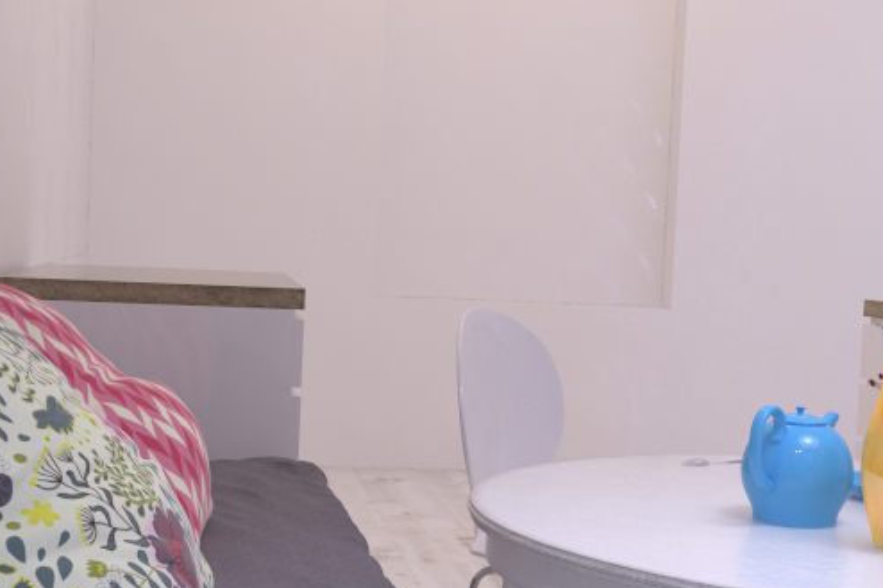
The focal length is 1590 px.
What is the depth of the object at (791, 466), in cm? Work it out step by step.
Endpoints: (799, 407), (798, 527)
Real size ≈ 15.2 cm
Apparent size = √((799 − 798)² + (527 − 407)²) = 120 px
Depth = focal length × real size ÷ apparent size = 1590 × 15.2 ÷ 120 = 201.4 cm
